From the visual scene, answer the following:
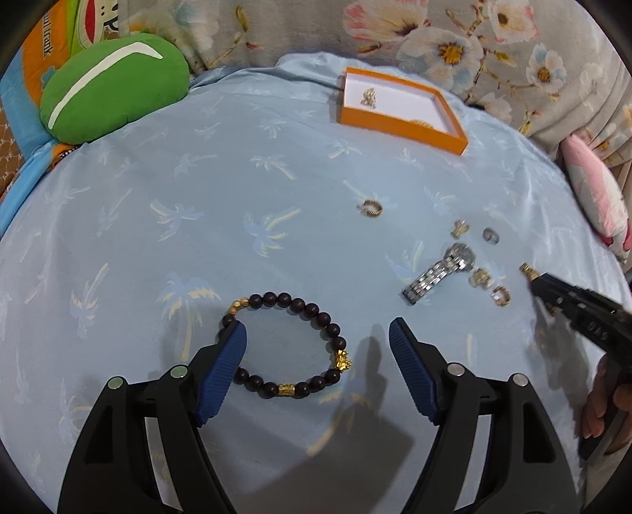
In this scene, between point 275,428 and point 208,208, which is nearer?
point 275,428

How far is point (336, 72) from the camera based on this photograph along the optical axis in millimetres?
396

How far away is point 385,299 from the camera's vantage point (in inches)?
5.74

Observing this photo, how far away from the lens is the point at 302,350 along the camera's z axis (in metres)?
0.121

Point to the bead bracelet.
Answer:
(284, 348)

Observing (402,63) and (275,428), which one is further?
(402,63)

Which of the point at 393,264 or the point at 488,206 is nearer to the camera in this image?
the point at 393,264

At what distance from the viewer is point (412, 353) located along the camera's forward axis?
8.6 centimetres

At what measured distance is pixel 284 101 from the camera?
1.144 ft

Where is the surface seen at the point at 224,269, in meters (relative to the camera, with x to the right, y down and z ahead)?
(-0.057, 0.008, 0.145)

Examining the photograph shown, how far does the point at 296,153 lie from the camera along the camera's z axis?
0.243 m

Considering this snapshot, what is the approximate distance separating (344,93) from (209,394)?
40.4 centimetres

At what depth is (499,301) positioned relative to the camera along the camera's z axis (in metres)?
0.152

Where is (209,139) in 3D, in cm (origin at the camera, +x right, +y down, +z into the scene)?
(-12.8, -14.1, 24.9)

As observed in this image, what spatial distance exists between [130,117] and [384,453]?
561 mm

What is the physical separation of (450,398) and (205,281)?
0.456 ft

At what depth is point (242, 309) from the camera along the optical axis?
131 millimetres

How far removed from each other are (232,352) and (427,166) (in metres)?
0.293
